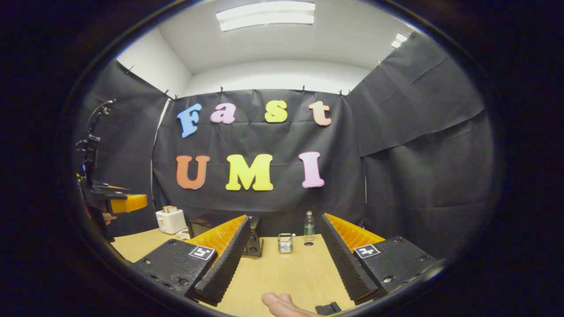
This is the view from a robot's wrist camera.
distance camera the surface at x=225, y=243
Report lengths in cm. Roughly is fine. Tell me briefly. It's 9 cm away.
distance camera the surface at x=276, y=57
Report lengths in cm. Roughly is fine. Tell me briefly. It's 171 cm away.
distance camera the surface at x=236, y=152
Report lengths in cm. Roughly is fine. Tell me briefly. It's 109 cm away.
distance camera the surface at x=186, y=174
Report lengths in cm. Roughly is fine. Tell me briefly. It's 97 cm away.
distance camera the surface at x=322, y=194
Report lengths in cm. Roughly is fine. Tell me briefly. It's 103 cm away.
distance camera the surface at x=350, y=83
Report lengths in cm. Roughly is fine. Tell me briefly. It's 161 cm away.
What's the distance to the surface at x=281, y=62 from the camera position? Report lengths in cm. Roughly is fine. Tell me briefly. 171 cm, roughly.
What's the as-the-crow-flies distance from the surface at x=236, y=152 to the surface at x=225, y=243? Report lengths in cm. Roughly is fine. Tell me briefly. Just about 106 cm.
